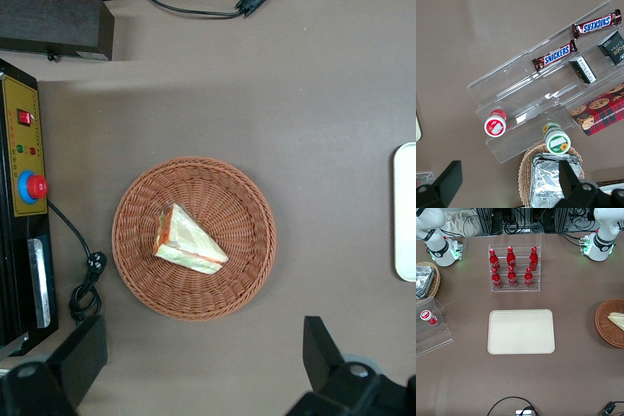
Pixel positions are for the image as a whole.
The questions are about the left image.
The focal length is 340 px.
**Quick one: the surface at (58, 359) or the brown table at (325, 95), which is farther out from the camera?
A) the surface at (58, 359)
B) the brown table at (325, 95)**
B

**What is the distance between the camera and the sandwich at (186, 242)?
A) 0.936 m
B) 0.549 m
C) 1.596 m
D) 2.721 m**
B

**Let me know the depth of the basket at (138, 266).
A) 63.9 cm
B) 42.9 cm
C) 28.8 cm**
A

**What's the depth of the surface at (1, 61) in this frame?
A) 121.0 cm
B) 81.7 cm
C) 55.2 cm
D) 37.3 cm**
C

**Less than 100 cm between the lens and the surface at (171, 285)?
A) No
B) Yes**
B

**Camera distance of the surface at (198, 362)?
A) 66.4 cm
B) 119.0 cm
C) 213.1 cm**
A

